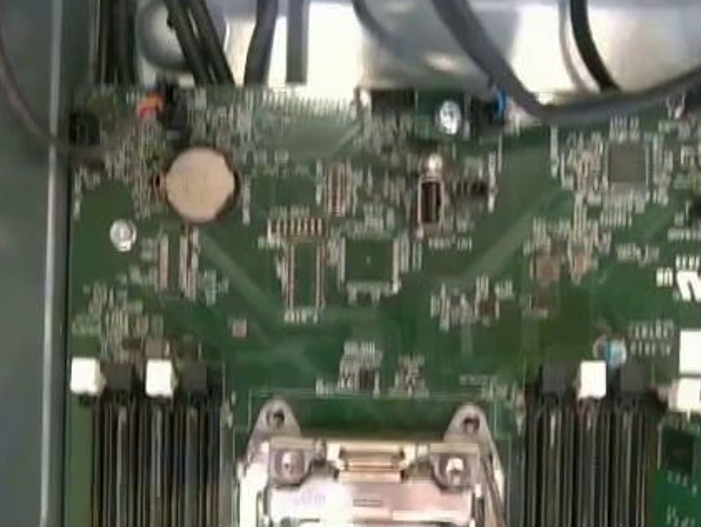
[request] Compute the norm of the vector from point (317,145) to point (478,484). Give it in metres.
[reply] 0.107 m
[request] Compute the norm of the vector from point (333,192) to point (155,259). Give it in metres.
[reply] 0.055 m
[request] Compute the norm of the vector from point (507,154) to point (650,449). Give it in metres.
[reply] 0.092 m
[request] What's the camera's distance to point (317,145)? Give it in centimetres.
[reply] 19.4 cm
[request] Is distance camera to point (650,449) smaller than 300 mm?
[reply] Yes
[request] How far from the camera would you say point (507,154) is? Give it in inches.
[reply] 7.6 in
